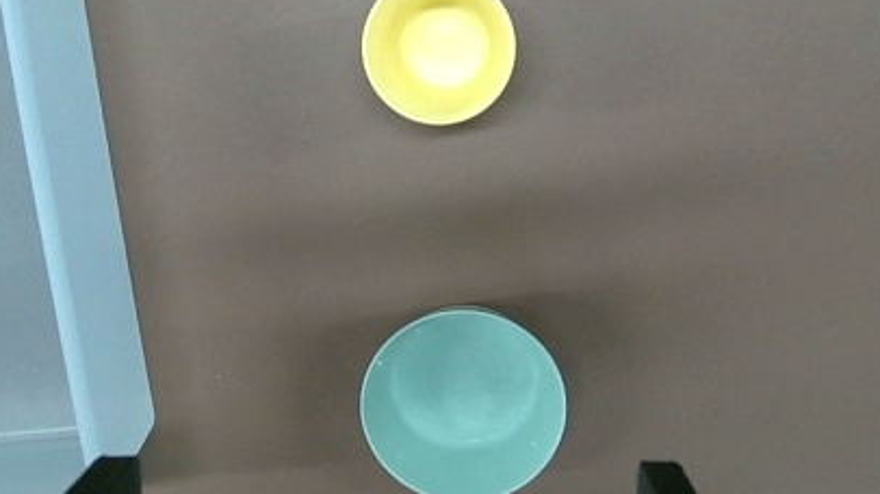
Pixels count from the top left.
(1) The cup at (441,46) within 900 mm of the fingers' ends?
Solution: yes
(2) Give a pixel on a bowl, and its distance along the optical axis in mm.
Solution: (462,404), 536 mm
